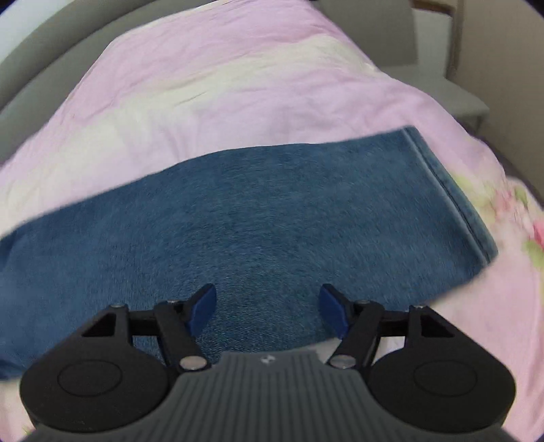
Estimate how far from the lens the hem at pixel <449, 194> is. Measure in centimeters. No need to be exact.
It's roughly 19 cm from the lens.
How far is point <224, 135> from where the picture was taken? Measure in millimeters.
Roughly 306 mm.
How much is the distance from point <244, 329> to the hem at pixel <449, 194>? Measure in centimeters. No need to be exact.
roughly 21 cm
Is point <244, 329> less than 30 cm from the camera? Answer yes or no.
Yes
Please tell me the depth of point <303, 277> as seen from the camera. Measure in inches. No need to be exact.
Roughly 7 in.
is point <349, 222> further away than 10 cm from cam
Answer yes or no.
Yes
